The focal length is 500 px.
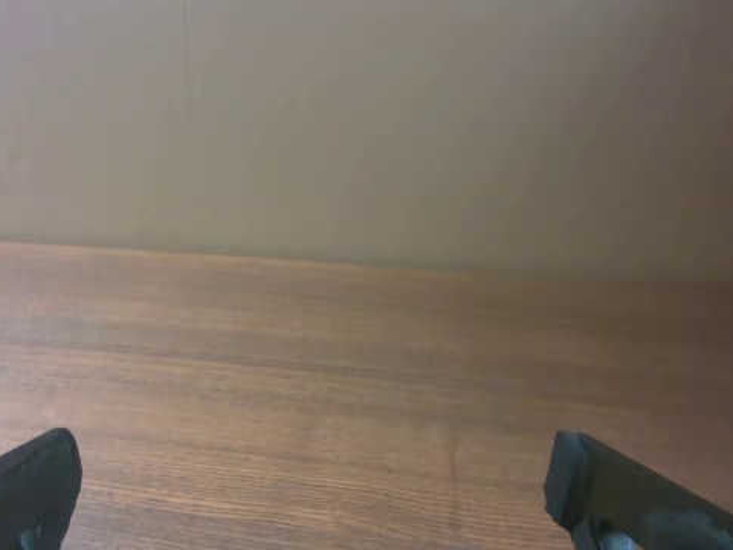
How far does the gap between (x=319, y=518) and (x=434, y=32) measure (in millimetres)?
476

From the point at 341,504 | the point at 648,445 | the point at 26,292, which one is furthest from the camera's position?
the point at 26,292

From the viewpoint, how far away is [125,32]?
0.530m

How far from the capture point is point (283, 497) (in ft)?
1.000

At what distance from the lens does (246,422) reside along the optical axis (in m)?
0.362

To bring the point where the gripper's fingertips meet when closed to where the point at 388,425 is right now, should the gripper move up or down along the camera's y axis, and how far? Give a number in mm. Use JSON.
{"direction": "down", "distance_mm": 77}

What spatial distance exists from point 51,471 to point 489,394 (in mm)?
373

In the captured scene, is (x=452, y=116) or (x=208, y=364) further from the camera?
(x=452, y=116)

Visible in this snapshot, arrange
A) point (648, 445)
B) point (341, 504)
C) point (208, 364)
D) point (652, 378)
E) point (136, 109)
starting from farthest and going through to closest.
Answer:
1. point (136, 109)
2. point (652, 378)
3. point (208, 364)
4. point (648, 445)
5. point (341, 504)

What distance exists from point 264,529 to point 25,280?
44.2 centimetres

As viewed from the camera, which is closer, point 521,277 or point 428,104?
point 428,104

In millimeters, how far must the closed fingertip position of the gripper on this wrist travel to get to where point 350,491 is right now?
242

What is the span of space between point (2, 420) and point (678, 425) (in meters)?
0.508

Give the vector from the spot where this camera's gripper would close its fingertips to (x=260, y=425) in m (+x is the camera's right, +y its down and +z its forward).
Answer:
(-0.070, 0.076, 0.265)

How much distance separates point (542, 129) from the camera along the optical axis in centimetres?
57.1

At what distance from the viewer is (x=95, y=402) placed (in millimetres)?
364

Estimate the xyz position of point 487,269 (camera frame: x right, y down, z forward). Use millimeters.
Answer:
(152, -7, 643)

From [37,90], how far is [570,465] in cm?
68.3

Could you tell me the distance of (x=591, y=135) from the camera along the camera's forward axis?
57.3cm

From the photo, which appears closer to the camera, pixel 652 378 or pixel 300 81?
pixel 652 378

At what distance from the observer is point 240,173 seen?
23.56 inches

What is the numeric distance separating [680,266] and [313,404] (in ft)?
1.659

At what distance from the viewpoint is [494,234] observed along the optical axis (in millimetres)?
626

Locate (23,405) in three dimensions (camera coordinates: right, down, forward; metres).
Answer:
(-0.262, 0.100, 0.354)

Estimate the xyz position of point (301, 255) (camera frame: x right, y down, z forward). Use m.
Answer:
(-0.086, -0.025, 0.643)

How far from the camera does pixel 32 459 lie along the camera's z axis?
0.245ft

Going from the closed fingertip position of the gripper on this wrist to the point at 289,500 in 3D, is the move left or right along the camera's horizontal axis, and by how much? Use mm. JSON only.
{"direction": "left", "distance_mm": 39}
